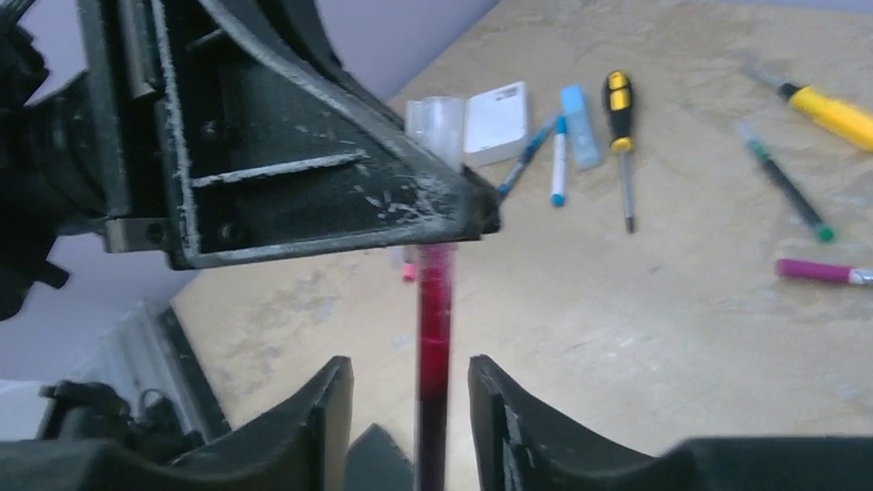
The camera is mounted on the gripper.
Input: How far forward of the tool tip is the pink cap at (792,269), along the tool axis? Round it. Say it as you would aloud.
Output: seventeen centimetres
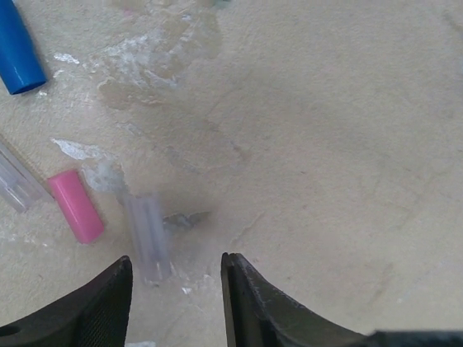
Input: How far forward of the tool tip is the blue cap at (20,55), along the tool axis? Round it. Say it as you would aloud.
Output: four centimetres
